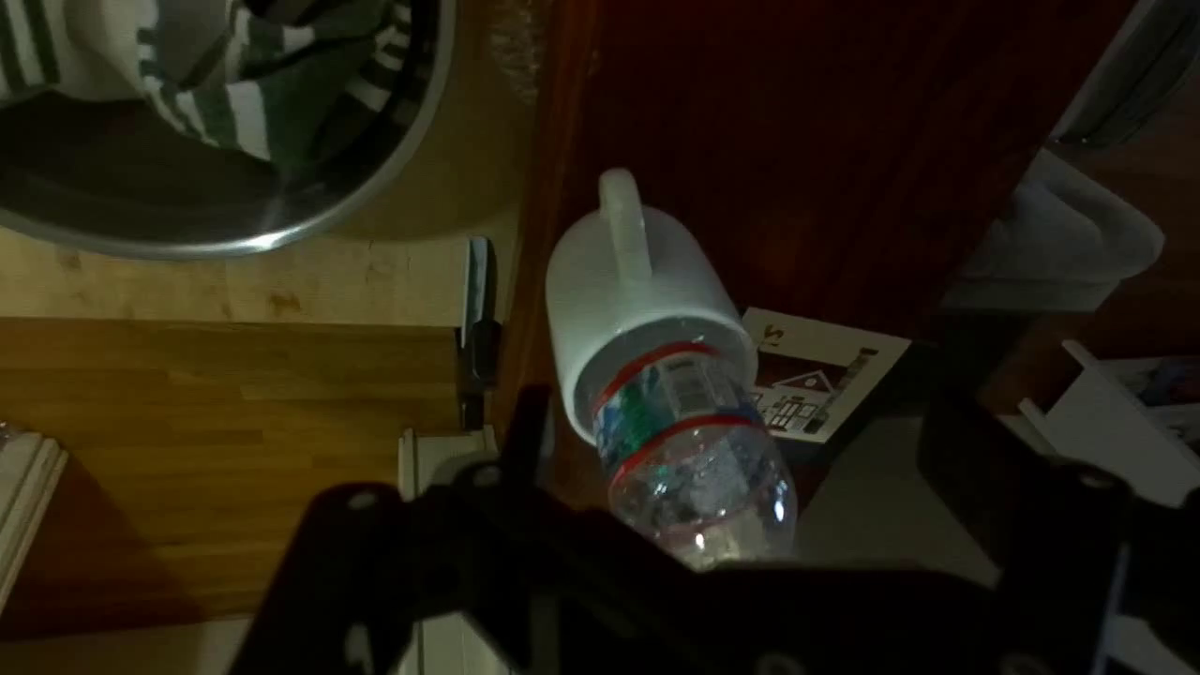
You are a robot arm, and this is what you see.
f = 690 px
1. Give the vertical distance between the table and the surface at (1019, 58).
roughly 0 millimeters
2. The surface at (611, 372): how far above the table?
roughly 108 millimeters
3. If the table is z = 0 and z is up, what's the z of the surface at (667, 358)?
roughly 116 millimeters
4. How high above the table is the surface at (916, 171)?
roughly 0 millimeters
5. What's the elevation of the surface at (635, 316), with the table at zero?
roughly 98 millimeters
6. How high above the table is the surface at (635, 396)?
roughly 125 millimeters
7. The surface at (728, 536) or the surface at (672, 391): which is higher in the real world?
the surface at (728, 536)
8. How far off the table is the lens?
roughly 291 millimeters
